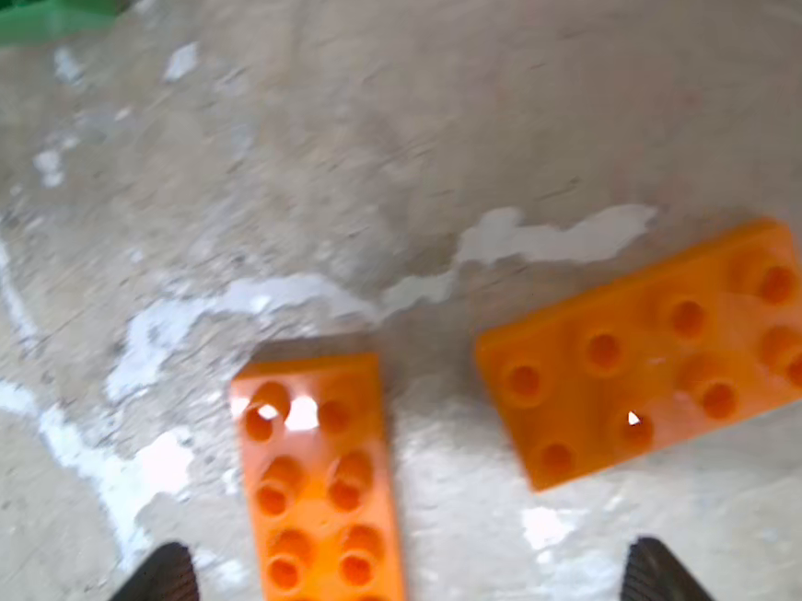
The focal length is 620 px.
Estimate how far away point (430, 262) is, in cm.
13.5
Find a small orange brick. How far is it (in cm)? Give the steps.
Pixel: (327, 504)
Edge pixels: (250, 517), (394, 498)
Span in pixels = √((394 − 250)² + (517 − 498)²) = 145 px
True span ≈ 3.1 cm
Distance from the camera = focal length × true span ÷ span in pixels = 620 × 3.1 ÷ 145 = 13.3 cm
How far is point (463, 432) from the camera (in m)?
0.14
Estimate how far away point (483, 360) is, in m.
0.13
